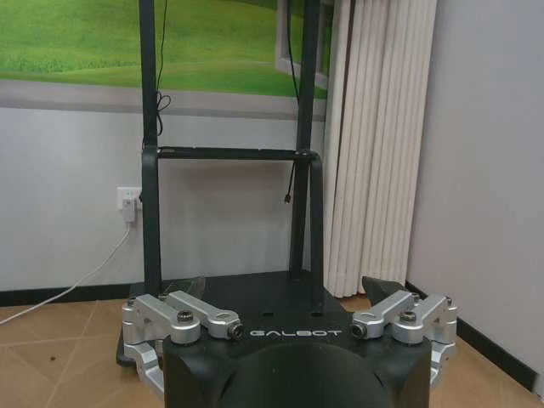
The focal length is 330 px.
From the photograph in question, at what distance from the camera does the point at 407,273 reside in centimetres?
140.0

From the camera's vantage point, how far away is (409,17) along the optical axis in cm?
113.7

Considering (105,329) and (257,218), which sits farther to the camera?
(257,218)

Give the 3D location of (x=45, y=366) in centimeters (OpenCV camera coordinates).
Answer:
(-61.8, 45.1, 91.7)

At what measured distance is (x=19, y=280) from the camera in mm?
1176

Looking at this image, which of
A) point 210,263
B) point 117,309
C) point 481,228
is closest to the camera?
point 481,228

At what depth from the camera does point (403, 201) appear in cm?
129.4

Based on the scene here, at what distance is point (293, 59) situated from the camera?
1205mm

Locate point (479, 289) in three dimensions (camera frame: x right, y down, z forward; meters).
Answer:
(0.687, 0.273, 1.065)

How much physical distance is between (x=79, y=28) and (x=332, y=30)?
840 mm

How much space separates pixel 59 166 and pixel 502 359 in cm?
153.1

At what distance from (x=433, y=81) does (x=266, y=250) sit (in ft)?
2.989

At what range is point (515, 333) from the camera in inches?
37.48

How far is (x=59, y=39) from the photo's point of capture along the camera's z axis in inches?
40.04

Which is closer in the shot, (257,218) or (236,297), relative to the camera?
(236,297)

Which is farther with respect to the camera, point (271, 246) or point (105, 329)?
point (271, 246)

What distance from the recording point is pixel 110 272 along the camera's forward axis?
1247 millimetres

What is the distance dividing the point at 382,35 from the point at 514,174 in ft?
2.027

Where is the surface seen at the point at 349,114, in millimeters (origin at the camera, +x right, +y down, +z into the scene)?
(291, -322, 1177)

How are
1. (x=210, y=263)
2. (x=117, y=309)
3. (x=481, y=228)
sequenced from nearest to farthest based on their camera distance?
(x=481, y=228)
(x=117, y=309)
(x=210, y=263)

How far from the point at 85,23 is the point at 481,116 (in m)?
1.273

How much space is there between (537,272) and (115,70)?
1.391 meters

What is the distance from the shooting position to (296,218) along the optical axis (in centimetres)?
126.6
